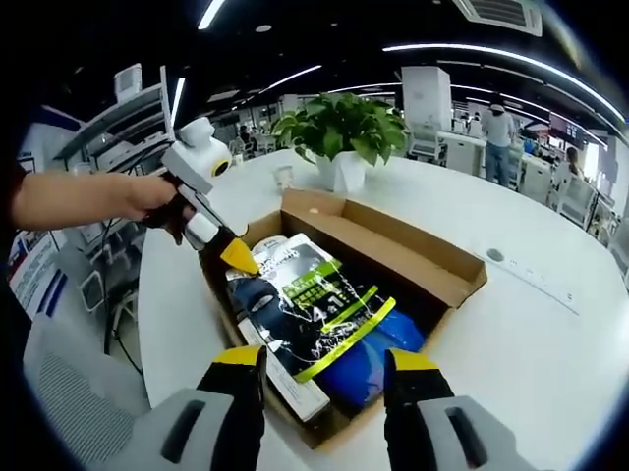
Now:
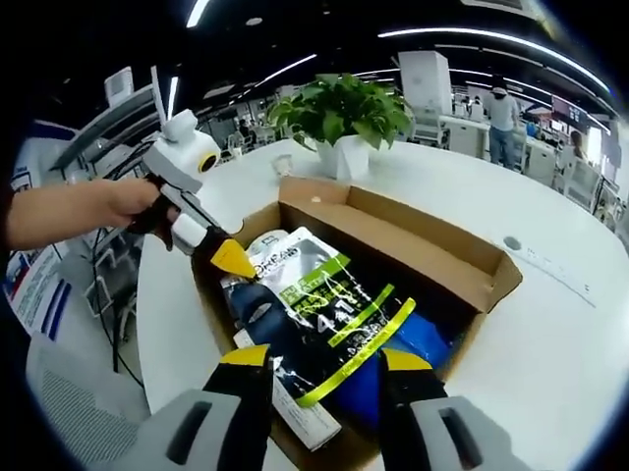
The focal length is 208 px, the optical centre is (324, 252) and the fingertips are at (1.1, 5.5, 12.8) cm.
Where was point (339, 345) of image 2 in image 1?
[330, 333]
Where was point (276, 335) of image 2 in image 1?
[276, 322]
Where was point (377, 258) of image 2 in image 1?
[367, 263]
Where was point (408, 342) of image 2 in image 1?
[388, 333]
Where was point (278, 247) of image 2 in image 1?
[279, 250]
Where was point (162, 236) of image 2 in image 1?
[172, 232]
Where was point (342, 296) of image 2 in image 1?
[334, 293]
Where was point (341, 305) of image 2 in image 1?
[333, 300]
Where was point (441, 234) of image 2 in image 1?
[426, 245]
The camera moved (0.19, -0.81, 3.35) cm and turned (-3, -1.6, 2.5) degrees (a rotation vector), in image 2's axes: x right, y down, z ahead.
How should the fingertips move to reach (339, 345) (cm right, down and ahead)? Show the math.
In image 1: (330, 333)
Lens distortion: too large to triangulate
Estimated depth ≈ 13.7 cm
Right of the camera ≈ 1.1 cm
Down from the camera ≈ 6.7 cm
Offset = (right, down, depth) - fingertips = (1.1, 6.7, 13.7) - (1.1, 5.5, 12.8) = (0.0, 1.2, 0.9) cm
Is that point where the fingertips would close? maybe
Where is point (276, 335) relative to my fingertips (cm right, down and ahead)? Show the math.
In image 1: (276, 322)
Lens distortion: small
Without the rotation = (276, 322) rotated by (3, 1.6, -2.5) degrees = (286, 312)
Shift in y = 312 - 335 = -23 px
Pixels from centre = 312 - 252 = 60 px
Depth = (focal length × move down - pixels from centre × move ahead) / shift = (208 × (-0.81) - 60 × 3.35) / (-23) = (-168.48 - 201) / (-23) = -369.48 / (-23) = 16.1 cm
Right of the camera ≈ -4.0 cm
Down from the camera ≈ 6.9 cm
Offset = (right, down, depth) - fingertips = (-4.0, 6.9, 16.1) - (1.1, 5.5, 12.8) = (-5.1, 1.4, 3.3) cm
Is that point where the fingertips would close? no
